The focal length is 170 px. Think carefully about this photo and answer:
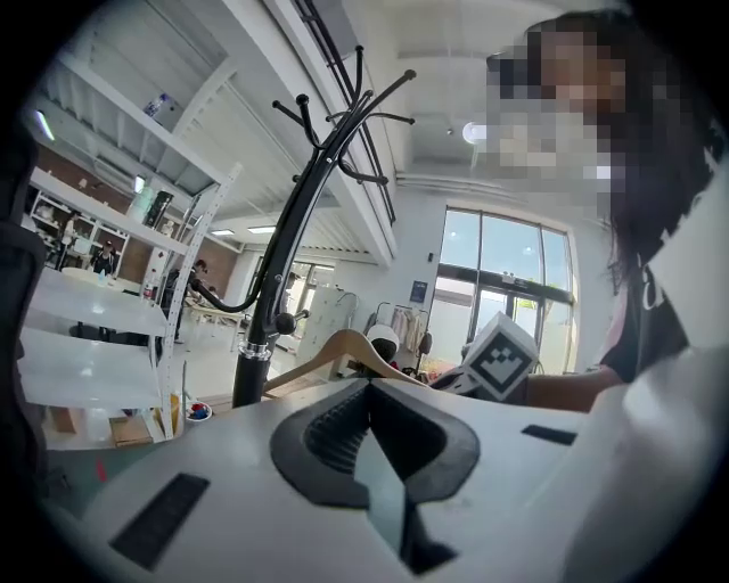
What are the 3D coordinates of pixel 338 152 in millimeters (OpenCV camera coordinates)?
(-56, -292, 296)

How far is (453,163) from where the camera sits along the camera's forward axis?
11.815 feet

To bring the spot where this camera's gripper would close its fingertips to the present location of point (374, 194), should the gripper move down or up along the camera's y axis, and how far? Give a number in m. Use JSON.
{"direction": "up", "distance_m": 1.400}

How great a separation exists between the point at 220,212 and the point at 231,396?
14.266 feet

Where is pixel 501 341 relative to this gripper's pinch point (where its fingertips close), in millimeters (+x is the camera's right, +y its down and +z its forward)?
(141, 0, 47)

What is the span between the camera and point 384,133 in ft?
9.294

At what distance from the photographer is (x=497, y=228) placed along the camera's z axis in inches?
141.39

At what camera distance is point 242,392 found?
21.5 cm

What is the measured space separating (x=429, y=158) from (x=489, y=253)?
288.7cm

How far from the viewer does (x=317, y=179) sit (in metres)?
0.280

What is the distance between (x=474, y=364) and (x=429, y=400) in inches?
5.37

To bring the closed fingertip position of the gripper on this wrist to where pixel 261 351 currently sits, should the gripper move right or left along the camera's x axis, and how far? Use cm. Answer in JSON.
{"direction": "left", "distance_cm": 17.5}

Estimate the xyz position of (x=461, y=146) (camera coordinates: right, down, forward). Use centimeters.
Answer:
(229.1, -350.9, 305.8)

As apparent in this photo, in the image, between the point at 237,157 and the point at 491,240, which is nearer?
the point at 237,157

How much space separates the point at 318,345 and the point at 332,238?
2.315m

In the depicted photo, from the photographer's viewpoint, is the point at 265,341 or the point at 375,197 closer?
the point at 265,341

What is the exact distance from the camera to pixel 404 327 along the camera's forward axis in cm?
326.4

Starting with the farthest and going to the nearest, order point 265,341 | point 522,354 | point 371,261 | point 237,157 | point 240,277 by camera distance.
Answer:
point 240,277 → point 371,261 → point 237,157 → point 265,341 → point 522,354

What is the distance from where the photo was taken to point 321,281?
446.4 cm

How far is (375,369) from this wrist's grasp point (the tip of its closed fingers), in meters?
0.179

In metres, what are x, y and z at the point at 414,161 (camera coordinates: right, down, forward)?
(1.281, -3.525, 3.860)

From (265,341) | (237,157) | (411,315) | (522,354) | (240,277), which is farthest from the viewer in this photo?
(240,277)

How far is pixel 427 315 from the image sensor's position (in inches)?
131.48

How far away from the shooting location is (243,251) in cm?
500.6

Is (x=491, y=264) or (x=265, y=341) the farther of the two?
(x=491, y=264)

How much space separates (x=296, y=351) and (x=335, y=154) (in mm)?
4037

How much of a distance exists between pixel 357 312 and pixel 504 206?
4471mm
